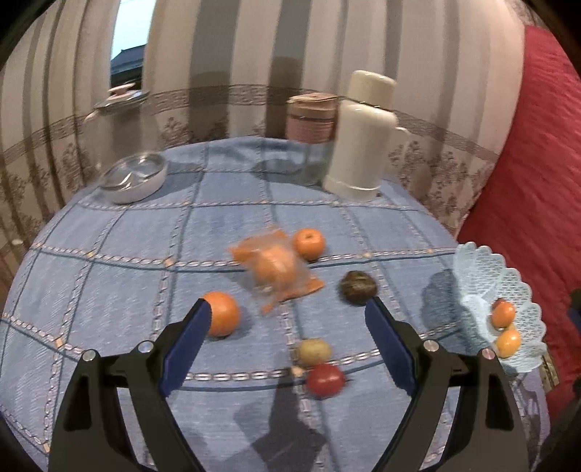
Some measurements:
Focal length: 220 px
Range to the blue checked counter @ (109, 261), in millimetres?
217 mm
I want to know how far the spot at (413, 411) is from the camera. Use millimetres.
40 mm
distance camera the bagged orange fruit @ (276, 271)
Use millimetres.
207 mm
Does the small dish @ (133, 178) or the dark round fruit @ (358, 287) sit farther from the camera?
The small dish
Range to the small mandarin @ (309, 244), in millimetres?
258 mm
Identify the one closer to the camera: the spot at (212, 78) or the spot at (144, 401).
The spot at (144, 401)
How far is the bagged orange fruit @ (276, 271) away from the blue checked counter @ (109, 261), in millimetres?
216 mm
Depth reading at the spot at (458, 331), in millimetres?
200 mm
